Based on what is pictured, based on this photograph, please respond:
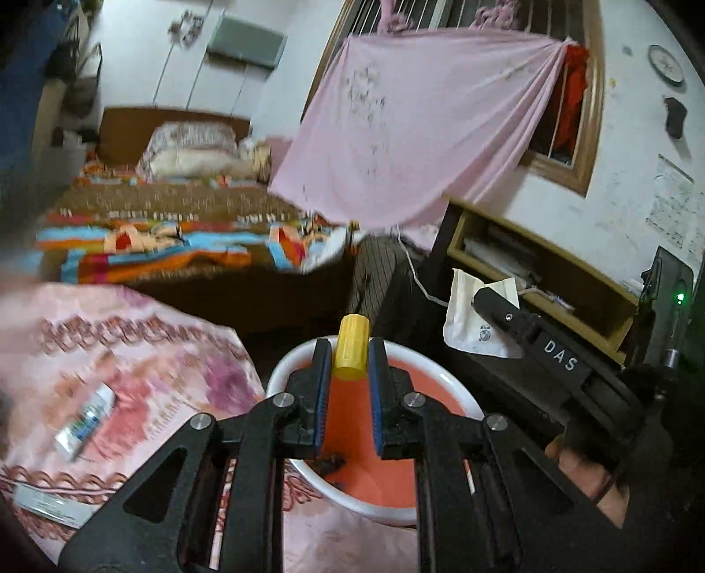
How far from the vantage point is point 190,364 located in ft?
0.66

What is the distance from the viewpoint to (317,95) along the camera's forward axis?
1.49 m

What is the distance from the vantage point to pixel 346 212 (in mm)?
1381

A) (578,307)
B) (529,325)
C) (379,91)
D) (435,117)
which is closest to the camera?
(529,325)

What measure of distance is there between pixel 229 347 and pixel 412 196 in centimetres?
103.3

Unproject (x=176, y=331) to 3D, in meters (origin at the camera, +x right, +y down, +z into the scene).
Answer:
(-0.175, 0.051, 0.234)

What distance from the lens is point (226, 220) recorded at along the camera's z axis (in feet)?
3.17

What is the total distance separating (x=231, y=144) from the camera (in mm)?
1728

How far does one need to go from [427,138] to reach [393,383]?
1.20 meters

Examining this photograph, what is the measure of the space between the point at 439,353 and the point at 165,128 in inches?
92.18

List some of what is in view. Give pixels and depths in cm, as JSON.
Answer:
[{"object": "bed", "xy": [176, 228], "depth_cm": 75.3}, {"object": "yellow tube", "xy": [351, 347], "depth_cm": 11.6}, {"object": "white packet", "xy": [467, 317], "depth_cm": 18.0}, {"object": "pink floral cloth", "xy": [146, 352], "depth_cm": 18.5}, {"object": "pink sheet", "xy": [419, 132], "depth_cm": 105.6}, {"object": "basin", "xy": [282, 370], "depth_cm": 28.4}]

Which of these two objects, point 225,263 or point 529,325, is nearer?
point 529,325

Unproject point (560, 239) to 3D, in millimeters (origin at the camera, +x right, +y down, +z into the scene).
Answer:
(729, -144, 709)

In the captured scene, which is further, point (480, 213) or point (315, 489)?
point (480, 213)

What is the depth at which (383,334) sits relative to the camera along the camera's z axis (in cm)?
85.4

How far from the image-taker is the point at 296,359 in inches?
12.31

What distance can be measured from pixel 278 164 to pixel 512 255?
1788mm

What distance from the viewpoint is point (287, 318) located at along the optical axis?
0.81m
